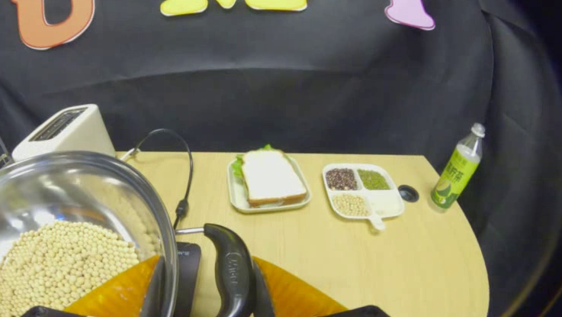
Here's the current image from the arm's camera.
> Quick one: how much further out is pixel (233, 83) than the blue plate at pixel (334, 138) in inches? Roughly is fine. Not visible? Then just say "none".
none
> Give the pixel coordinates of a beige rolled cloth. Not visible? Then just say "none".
none
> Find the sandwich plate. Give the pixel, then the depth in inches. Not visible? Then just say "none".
(269, 181), 17 inches
